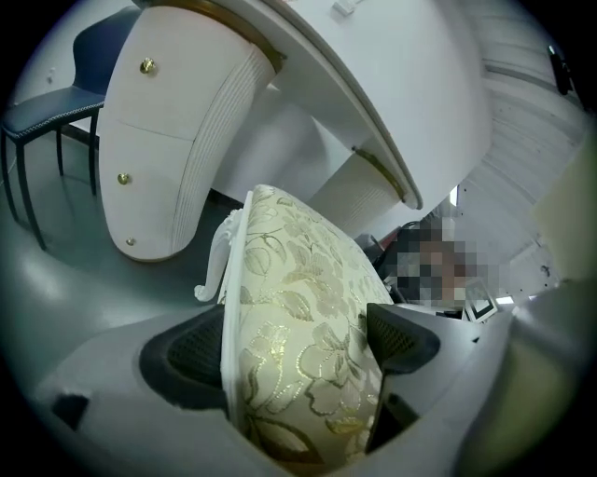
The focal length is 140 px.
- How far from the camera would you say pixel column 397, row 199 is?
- Depth: 476 millimeters.
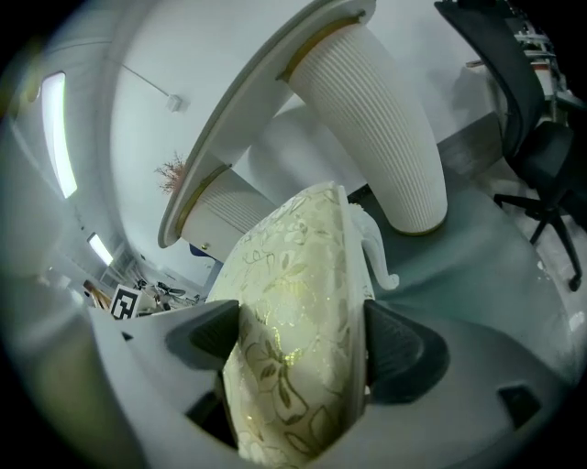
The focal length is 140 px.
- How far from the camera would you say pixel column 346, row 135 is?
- Depth: 329 millimeters.
